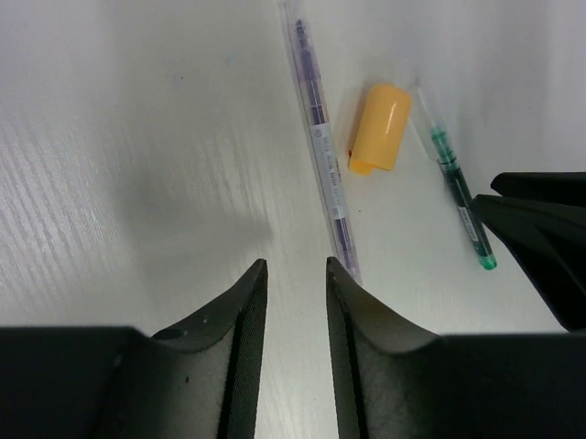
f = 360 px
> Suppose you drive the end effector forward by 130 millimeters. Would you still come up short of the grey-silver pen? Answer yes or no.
No.
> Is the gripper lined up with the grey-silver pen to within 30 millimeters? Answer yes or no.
Yes.
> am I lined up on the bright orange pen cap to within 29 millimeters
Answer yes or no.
No.
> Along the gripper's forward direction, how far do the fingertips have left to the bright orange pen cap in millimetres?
64 millimeters.
